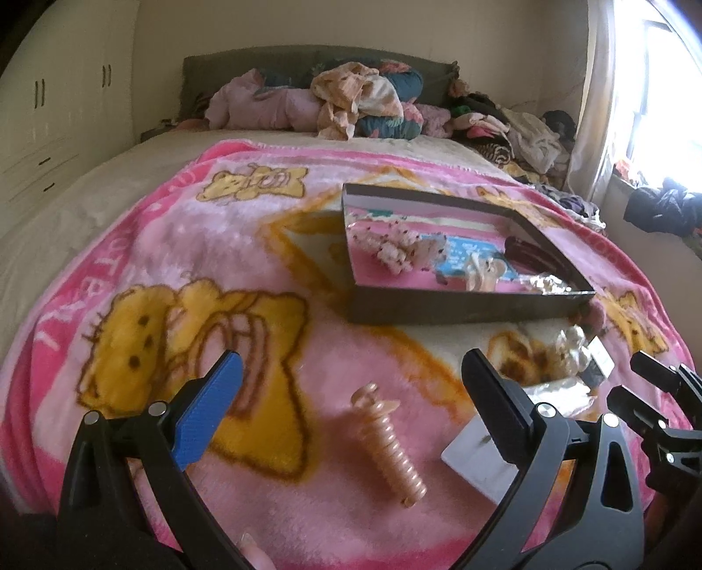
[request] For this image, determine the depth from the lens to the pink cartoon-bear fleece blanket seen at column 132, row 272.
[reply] approximately 22.7 centimeters
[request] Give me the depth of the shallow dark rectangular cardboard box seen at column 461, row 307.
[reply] approximately 20.5 centimeters
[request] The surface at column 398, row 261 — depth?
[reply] approximately 23.6 centimeters
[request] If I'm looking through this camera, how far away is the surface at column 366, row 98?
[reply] approximately 97.6 centimeters
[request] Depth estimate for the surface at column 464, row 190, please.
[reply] approximately 54.5 centimeters
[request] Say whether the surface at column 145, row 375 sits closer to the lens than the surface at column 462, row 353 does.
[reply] yep
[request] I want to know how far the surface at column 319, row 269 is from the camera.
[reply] approximately 26.2 centimeters
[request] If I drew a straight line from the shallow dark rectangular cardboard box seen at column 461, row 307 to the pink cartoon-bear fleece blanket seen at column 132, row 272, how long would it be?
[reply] approximately 33.3 centimeters
